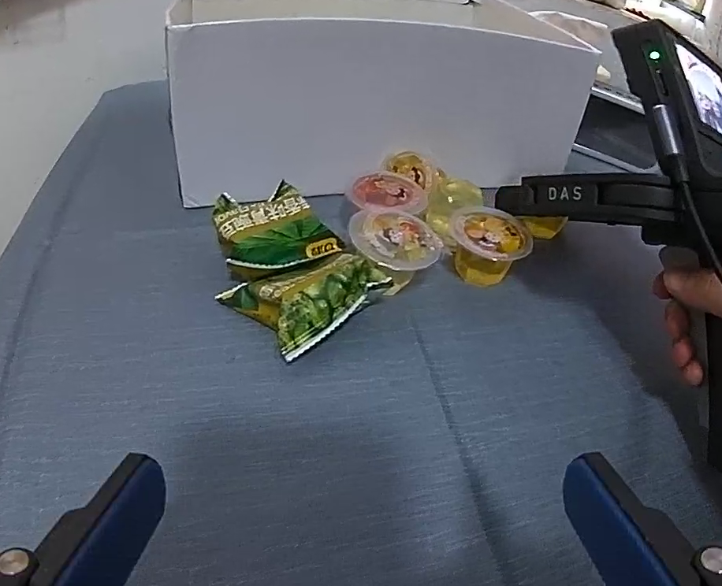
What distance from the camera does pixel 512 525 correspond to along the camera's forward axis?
169 mm

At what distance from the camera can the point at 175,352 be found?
214mm

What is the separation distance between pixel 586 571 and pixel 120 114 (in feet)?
1.620

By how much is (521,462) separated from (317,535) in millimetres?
91

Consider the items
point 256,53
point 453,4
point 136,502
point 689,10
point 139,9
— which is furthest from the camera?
point 689,10

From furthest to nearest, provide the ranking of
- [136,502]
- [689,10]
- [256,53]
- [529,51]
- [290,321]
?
1. [689,10]
2. [529,51]
3. [256,53]
4. [290,321]
5. [136,502]

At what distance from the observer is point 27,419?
17.6 cm

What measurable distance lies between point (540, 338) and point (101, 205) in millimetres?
289

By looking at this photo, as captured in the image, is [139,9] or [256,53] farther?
[139,9]

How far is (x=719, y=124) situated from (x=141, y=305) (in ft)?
0.984

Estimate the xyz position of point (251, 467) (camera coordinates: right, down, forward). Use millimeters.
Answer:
(-43, 68, 178)

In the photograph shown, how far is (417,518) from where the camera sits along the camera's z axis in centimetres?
16.9

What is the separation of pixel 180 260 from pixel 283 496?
0.492 feet

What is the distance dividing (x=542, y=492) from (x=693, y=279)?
0.369ft

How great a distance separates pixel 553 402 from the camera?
0.214m

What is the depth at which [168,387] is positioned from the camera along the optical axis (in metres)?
0.200

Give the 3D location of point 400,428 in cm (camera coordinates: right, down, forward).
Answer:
(1.6, 5.7, 19.7)

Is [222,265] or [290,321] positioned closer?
[290,321]

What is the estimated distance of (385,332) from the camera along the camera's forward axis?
0.236 meters

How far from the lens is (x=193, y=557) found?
14.8 centimetres

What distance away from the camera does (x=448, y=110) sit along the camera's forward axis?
295 millimetres

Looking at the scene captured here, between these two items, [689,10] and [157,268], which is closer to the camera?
[157,268]

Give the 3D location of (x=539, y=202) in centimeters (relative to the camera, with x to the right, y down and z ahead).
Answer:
(8.7, -4.5, 22.3)
